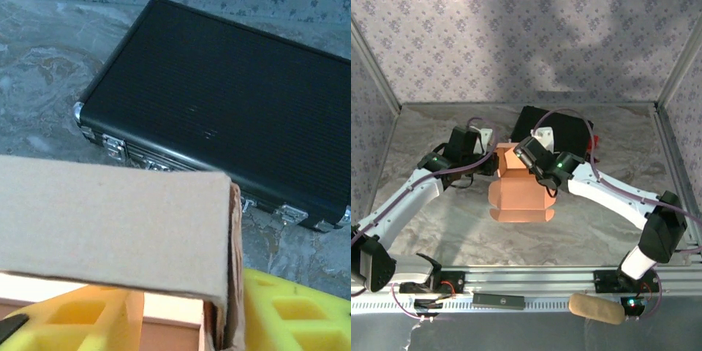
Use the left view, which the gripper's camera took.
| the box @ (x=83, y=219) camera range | 66 millimeters |
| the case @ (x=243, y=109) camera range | 296 millimeters |
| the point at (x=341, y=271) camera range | 293 millimeters |
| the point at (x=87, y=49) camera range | 414 millimeters |
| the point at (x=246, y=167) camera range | 271 millimeters |
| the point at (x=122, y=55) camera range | 322 millimeters |
